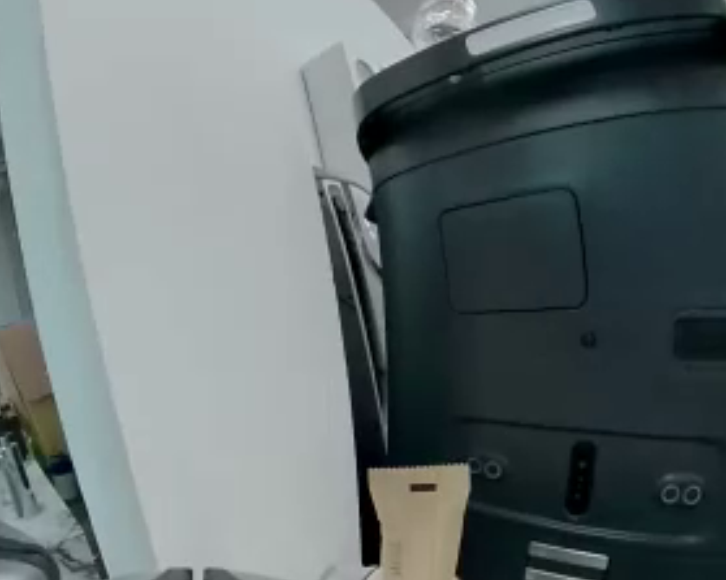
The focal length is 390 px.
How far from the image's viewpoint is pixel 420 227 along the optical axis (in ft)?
1.716

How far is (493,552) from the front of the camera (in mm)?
481

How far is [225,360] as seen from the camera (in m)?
0.274

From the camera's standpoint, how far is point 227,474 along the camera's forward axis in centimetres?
26.4

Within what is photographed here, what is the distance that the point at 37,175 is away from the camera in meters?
0.230

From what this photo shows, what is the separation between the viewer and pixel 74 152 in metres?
0.198

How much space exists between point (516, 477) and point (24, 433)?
4.353ft

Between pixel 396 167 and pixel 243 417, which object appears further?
pixel 396 167

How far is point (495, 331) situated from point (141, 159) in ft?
1.330

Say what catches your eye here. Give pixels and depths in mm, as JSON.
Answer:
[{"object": "beige toothbrush pack", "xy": [415, 534], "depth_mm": 190}]

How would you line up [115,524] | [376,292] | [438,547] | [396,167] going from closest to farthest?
[438,547] < [115,524] < [396,167] < [376,292]

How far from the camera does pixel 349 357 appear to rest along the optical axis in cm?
88.3

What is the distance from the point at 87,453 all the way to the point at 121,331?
0.544 ft

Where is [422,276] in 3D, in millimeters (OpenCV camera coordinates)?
(74, -16, 527)

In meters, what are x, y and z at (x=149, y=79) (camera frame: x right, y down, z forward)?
(-0.138, -0.161, 0.250)

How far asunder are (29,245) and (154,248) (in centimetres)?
17.0

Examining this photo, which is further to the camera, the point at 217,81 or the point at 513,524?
the point at 513,524

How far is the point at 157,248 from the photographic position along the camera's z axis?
239 millimetres
